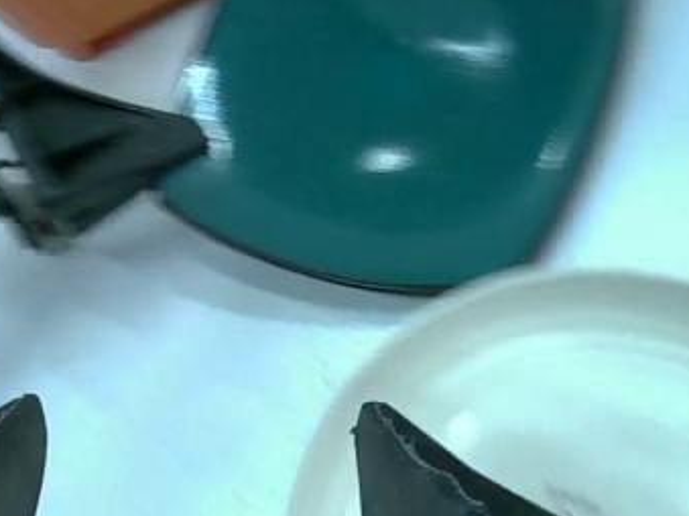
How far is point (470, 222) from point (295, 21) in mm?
131

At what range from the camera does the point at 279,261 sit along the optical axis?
34.7 cm

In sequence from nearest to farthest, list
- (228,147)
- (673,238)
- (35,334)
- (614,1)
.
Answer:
1. (673,238)
2. (614,1)
3. (228,147)
4. (35,334)

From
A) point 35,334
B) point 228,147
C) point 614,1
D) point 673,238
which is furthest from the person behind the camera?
point 35,334

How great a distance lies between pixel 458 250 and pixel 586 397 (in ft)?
0.243

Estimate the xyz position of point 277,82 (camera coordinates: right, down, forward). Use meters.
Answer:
(-0.032, -0.080, 0.373)

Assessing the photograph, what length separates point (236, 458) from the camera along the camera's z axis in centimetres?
35.1

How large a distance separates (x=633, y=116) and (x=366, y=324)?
13.2cm

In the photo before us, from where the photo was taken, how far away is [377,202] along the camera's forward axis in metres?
0.344

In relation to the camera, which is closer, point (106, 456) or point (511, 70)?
point (511, 70)

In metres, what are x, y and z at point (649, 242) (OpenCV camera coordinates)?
(0.109, -0.005, 0.306)

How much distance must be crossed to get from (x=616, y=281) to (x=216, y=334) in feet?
0.602

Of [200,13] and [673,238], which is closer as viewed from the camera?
[673,238]

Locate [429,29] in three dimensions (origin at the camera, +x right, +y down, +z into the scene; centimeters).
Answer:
(3.5, -9.8, 36.1)

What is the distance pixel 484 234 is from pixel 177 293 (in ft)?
0.559

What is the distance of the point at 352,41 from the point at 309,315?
0.125 metres

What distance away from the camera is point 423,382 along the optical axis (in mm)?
322

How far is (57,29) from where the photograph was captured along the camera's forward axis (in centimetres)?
50.1

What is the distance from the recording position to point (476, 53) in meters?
0.349

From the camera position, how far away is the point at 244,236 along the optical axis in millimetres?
351

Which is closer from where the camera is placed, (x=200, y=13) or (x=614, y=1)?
(x=614, y=1)

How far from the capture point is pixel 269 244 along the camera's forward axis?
347 mm

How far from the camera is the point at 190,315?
40.2cm
